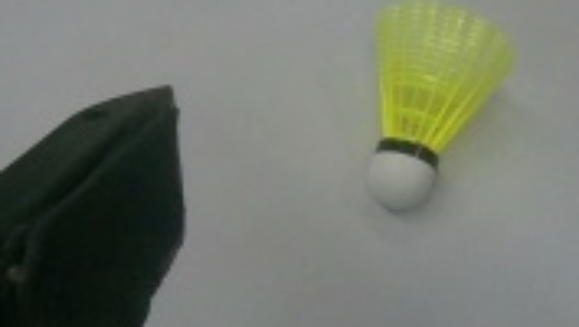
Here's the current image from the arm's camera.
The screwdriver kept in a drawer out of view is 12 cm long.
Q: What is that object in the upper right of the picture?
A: A yellow shuttlecock
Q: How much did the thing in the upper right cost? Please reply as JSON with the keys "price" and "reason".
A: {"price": null, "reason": "The photo shows no price, so I can't tell what it cost."}
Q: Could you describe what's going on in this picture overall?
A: A yellow shuttlecock with a white rounded base and a dark band lies on a plain, pale grey surface. A dark, angular object, possibly part of the gripper, comes in from the left edge. Nothing else is visible on the surface.
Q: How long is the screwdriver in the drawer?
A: 12 cm
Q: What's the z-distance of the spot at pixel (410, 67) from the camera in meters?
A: 0.290 m.
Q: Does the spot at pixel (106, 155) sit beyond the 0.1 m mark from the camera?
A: No.
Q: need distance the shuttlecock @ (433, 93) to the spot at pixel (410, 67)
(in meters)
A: 0.015 m.
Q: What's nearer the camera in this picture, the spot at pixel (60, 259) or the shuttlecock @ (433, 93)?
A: The spot at pixel (60, 259).
